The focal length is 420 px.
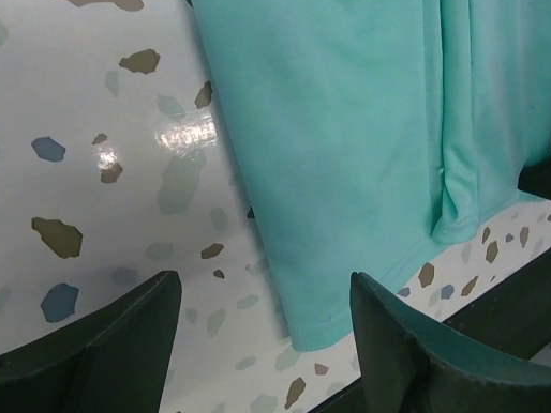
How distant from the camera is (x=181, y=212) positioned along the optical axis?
6.58 inches

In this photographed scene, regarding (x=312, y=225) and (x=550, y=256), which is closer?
(x=312, y=225)

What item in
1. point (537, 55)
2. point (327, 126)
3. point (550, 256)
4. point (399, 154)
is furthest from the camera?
point (550, 256)

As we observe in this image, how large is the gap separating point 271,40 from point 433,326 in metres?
0.12

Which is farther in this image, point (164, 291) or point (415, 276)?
point (415, 276)

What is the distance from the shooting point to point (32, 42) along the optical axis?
4.96 inches

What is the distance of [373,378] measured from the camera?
0.11m

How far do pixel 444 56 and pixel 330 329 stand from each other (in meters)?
0.16

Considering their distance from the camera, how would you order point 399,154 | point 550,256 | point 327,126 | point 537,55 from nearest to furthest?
point 327,126 < point 399,154 < point 537,55 < point 550,256

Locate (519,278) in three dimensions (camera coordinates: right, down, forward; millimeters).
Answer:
(199, 59, 333)

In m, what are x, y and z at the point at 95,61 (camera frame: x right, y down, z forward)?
(-0.058, -0.047, 0.136)

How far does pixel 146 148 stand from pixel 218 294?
0.242 ft

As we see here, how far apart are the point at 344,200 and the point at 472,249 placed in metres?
0.14

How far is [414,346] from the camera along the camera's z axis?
3.23 inches

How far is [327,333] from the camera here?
0.22 meters

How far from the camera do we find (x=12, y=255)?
141mm

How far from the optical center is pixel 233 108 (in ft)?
0.53

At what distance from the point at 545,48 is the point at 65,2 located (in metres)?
0.26

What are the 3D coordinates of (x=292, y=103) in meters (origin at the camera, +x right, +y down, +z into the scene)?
(0.007, -0.043, 0.176)

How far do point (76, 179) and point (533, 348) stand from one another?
1.366 ft

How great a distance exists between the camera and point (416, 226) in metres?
0.24

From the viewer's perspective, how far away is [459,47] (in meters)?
0.21

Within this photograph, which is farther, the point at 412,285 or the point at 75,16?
the point at 412,285
